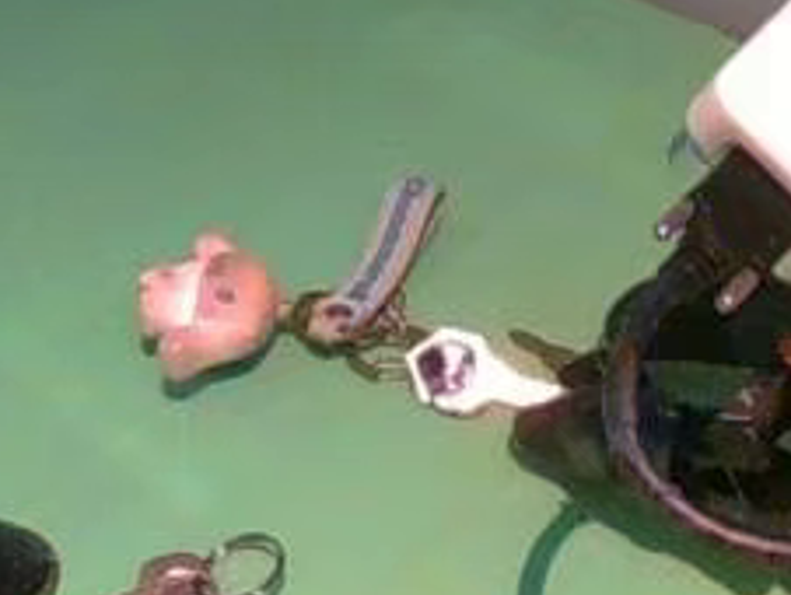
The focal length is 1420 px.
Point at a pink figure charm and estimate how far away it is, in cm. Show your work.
Position in the image: (211, 306)
Opposite edges: (146, 339), (268, 271)
Span in the image = √((268 - 146)² + (339 - 271)²) = 140 px
Physical span ≈ 3.7 cm
Distance from the camera = focal length · physical span / span in the image = 1420 · 3.7 / 140 = 37.5 cm
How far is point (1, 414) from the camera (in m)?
0.370
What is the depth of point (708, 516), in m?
0.263
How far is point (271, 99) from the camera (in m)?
0.463
